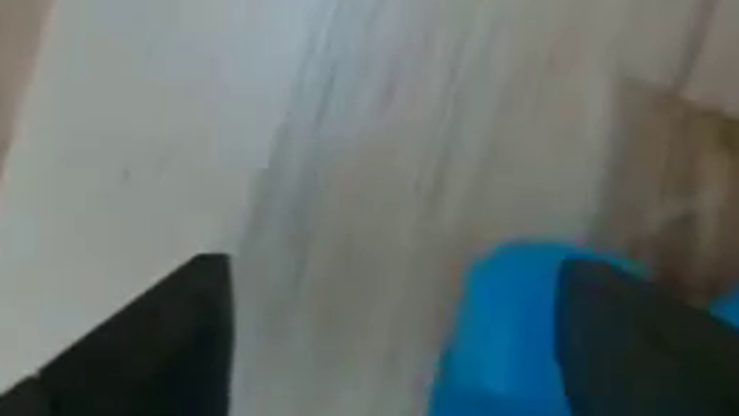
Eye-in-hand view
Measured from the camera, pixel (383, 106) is 15.4cm away.
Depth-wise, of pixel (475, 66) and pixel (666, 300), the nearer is pixel (666, 300).
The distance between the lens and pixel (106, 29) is 15.9cm.
